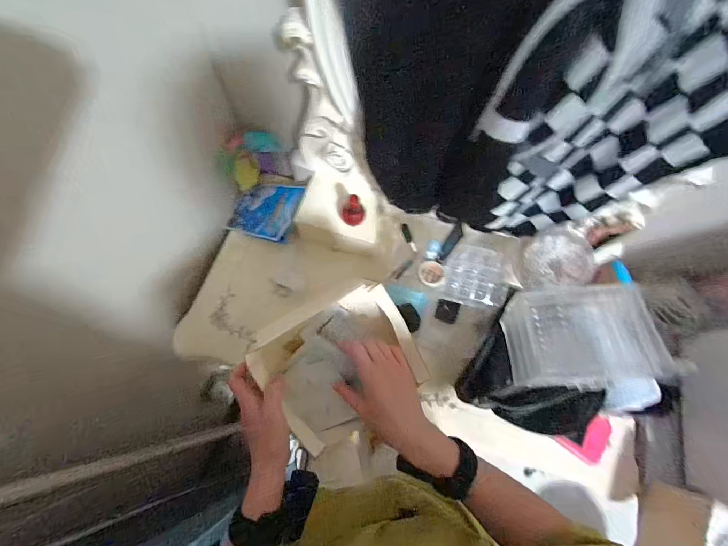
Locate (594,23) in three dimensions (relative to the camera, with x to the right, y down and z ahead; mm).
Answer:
(187, -204, 266)

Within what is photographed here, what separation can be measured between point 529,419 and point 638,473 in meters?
0.279

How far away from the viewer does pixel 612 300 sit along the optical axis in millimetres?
575

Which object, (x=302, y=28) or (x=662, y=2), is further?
(x=302, y=28)

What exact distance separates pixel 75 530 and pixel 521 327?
28.97 inches

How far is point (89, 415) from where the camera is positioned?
0.502 metres

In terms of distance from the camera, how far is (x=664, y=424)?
0.621 meters

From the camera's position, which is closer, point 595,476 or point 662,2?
point 662,2

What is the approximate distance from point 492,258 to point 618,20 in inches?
15.25

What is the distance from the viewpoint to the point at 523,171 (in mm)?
412

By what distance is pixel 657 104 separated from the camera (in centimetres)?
35.1

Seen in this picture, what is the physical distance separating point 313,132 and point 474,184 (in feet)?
1.036

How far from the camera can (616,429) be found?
2.119 feet

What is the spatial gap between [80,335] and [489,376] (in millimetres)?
683

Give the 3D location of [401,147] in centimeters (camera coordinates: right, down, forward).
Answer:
(5.8, -19.4, 50.4)

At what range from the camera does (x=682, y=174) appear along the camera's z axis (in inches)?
17.70

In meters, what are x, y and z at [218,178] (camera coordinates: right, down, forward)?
(-0.329, -0.215, 0.740)

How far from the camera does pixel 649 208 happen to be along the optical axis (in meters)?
0.529

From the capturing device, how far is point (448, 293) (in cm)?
63.1

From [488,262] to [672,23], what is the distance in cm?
38.9

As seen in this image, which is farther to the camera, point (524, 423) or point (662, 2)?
point (524, 423)

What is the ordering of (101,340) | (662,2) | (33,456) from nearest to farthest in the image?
1. (662,2)
2. (33,456)
3. (101,340)

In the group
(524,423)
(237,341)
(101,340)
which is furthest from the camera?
(237,341)
